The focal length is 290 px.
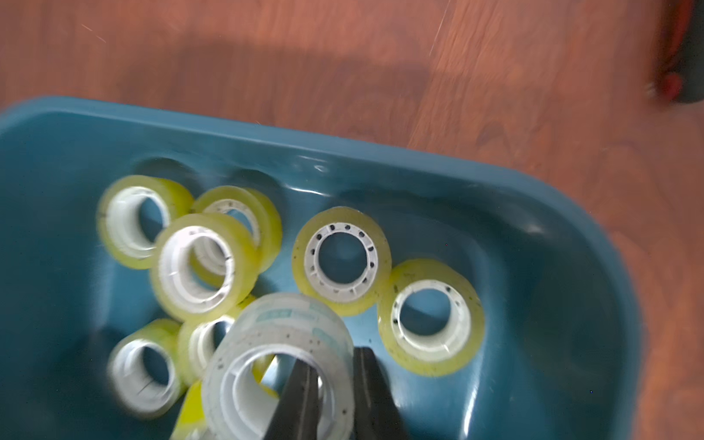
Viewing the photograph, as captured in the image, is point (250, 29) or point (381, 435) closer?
point (381, 435)

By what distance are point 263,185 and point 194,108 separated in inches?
2.39

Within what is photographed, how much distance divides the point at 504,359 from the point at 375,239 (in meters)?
0.08

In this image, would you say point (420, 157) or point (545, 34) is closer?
point (420, 157)

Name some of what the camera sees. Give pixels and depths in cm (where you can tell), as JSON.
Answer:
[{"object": "transparent tape", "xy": [282, 333]}, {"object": "storage box", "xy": [339, 146], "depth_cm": 9.1}, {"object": "yellowish rolls", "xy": [342, 259], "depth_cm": 15.6}]

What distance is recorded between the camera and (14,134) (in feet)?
0.35

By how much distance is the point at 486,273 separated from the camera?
15.1 cm

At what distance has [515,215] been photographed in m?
0.11

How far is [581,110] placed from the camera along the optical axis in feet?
0.48

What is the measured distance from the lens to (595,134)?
5.84 inches

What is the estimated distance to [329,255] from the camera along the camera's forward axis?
157mm

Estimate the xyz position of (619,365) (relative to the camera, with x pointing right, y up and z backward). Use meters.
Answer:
(0.077, -0.039, -0.090)

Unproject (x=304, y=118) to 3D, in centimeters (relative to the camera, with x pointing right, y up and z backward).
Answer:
(-2.7, 5.3, -15.8)

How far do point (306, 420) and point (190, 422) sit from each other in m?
0.11

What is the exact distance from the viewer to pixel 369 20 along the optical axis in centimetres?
15.2

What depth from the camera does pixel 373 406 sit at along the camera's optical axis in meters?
0.07

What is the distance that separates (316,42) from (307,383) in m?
0.15

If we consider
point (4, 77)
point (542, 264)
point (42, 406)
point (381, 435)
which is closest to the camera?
point (381, 435)
